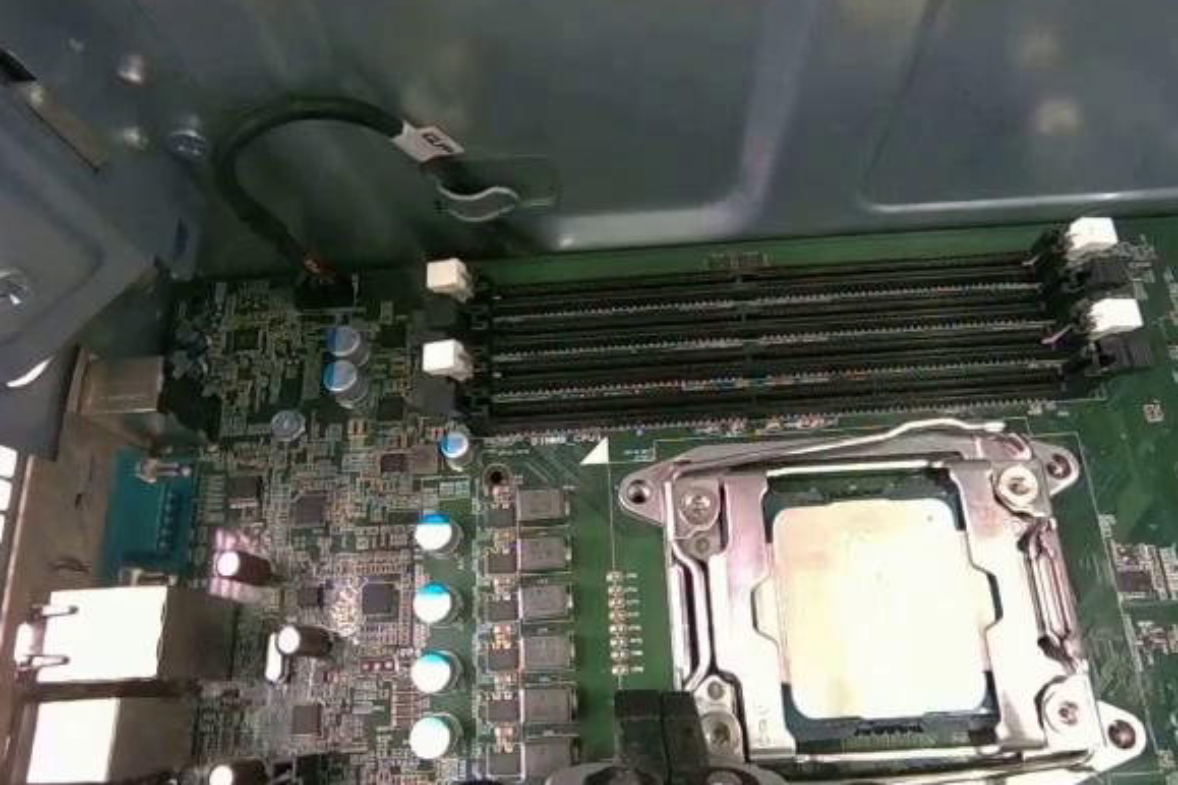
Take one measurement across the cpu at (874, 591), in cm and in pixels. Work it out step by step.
Real span ~ 4.4 cm
Edge pixels: (872, 498), (878, 718)
Span in pixels = sqrt((878 - 872)**2 + (718 - 498)**2) = 220 px
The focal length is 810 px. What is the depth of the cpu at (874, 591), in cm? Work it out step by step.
Distance from the camera = focal length * real span / span in pixels = 810 * 4.4 / 220 = 16.2 cm
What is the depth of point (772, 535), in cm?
17.1
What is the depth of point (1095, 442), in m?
0.182
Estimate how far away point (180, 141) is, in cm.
15.4
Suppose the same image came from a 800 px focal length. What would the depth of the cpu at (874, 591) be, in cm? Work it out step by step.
Distance from the camera = focal length * real span / span in pixels = 800 * 4.4 / 220 = 16.0 cm
